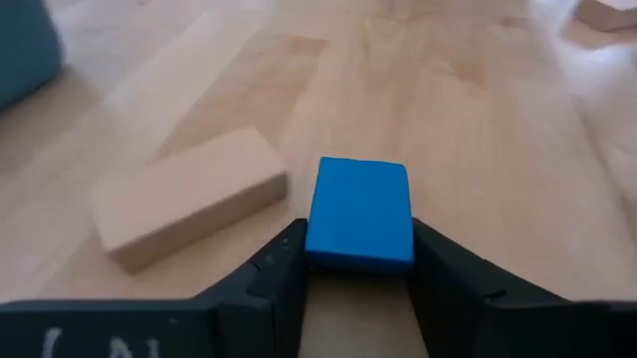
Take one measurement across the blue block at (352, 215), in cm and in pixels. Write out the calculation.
Actual size ~ 2.8 cm
Edges: (310, 212), (412, 220)
Size in pixels = sqrt((412 - 310)**2 + (220 - 212)**2) = 102 px
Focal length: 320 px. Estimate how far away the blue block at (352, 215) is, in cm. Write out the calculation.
Depth = focal length * actual size / size in pixels = 320 * 2.8 / 102 = 8.8 cm
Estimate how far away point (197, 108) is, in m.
0.156
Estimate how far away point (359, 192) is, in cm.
9.5
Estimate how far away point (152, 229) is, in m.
0.096
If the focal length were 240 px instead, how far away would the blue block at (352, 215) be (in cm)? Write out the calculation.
Depth = focal length * actual size / size in pixels = 240 * 2.8 / 102 = 6.6 cm
